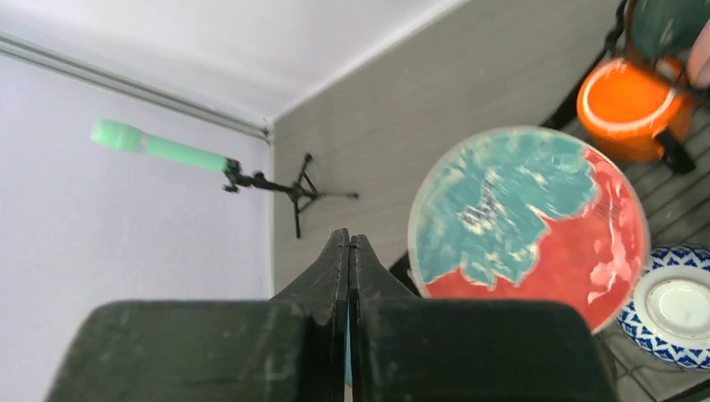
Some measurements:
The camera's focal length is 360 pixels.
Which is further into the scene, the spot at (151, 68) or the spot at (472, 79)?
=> the spot at (151, 68)
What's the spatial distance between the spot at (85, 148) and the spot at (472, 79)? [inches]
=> 28.8 in
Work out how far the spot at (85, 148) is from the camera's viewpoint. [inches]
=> 27.6 in
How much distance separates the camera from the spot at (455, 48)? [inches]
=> 23.8 in
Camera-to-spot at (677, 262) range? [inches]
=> 12.5 in
